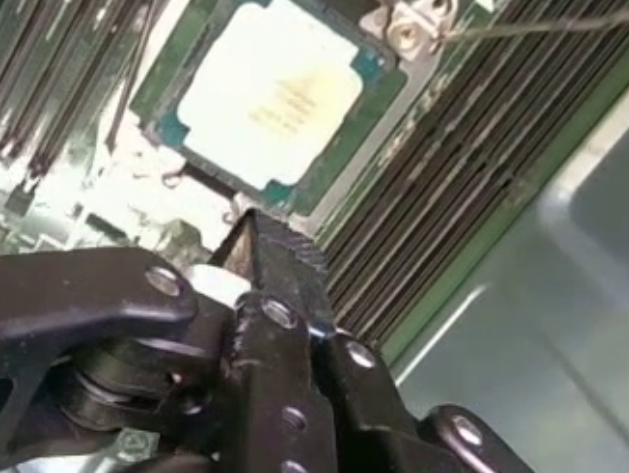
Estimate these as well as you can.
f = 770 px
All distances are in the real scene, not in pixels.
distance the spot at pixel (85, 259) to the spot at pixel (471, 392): 15.8 centimetres
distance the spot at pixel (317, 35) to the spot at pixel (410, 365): 11.7 centimetres
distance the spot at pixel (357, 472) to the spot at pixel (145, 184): 14.9 centimetres
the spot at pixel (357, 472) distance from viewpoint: 10.7 centimetres
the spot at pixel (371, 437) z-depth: 10.7 centimetres
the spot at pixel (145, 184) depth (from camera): 23.5 centimetres
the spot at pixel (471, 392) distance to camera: 23.7 centimetres
